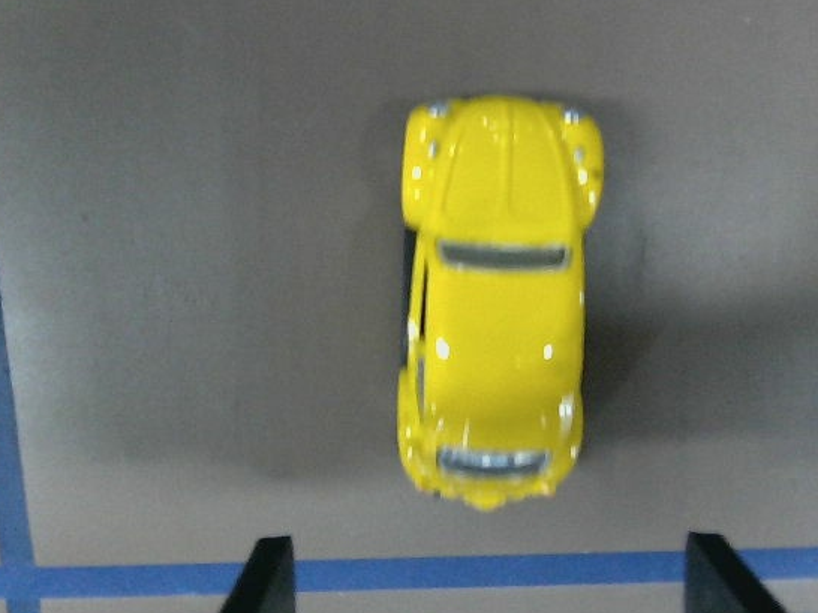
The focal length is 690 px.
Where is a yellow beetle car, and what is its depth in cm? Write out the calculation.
Pixel: (501, 170)
Endpoints: (475, 507), (508, 97)
Size in the image = sqrt((508 - 475)^2 + (507 - 97)^2) = 411 px
Actual size ≈ 10.0 cm
Distance from the camera = focal length * actual size / size in the image = 690 * 10.0 / 411 = 16.8 cm
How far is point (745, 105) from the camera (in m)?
0.189
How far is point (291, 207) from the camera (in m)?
0.191
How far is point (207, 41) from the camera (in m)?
0.183
